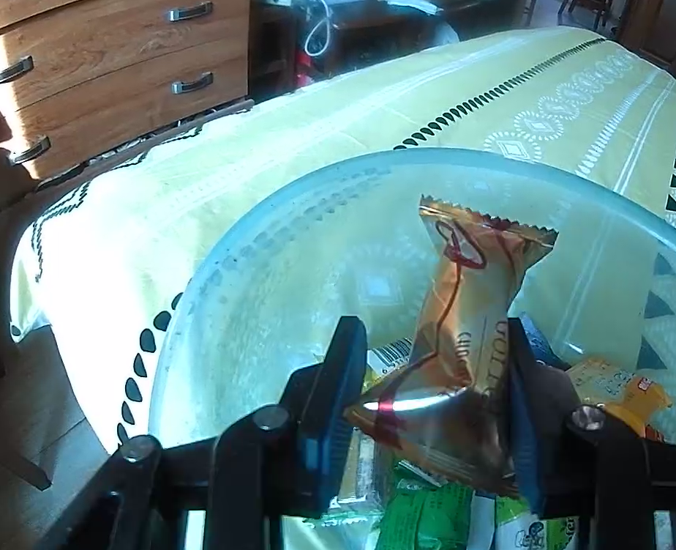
Which has the lower depth value, pixel 303,67 or pixel 625,400? Reply in plain English.
Between pixel 303,67 and pixel 625,400, the lens is nearest to pixel 625,400.
Where along the depth axis is pixel 491,370, counting from the camera? Use inches. Reply in plain English.
The camera sees pixel 491,370 at a depth of 3.4 in.
Depth reading at pixel 601,206? Use inches. Reply in plain English.
In this image, the depth of pixel 601,206 is roughly 10.5 in.
What distance separates pixel 579,500 from the camera? Use inches. Reply in plain English.
Pixel 579,500 has a depth from the camera of 2.3 in.
From this vantage point, how far off is pixel 569,86? Use inches. Reply in plain English.
Along the camera's viewing axis, pixel 569,86 is 26.8 in out.
Any idea how far pixel 491,370 is from pixel 88,385? Use inches. Reply in plain English.
Measured point to point, pixel 491,370 and pixel 88,385 are 11.9 in apart.
depth of pixel 88,385
Use inches. Reply in plain English.
The photo places pixel 88,385 at a depth of 11.3 in.
Find the distance between pixel 601,206 and pixel 579,500. Use inches. Reply in plain English.
The segment joining pixel 601,206 and pixel 579,500 has a length of 10.4 in.
